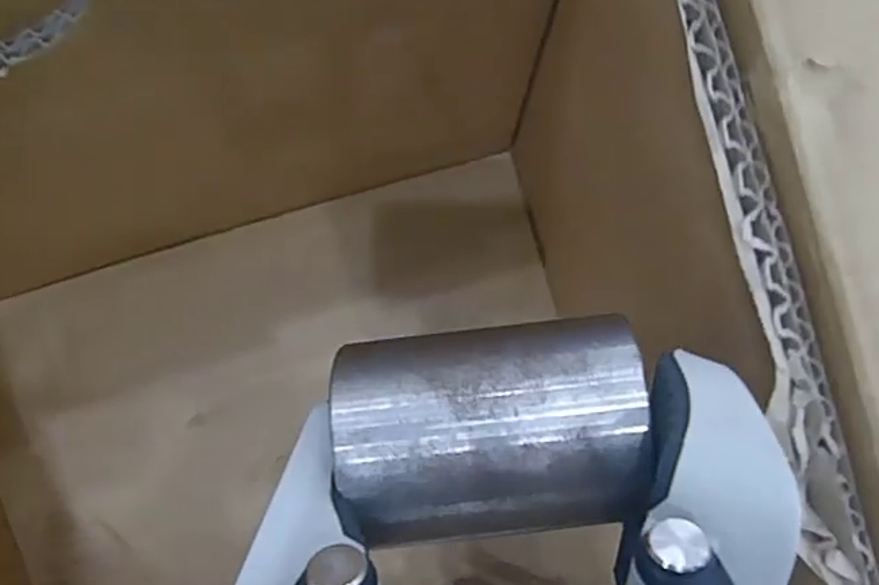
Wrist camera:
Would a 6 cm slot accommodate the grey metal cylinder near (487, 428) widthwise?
Yes.
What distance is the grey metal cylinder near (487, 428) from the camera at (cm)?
Roughly 10.3 cm.
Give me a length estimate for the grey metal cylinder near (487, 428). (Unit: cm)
Roughly 5.0 cm.
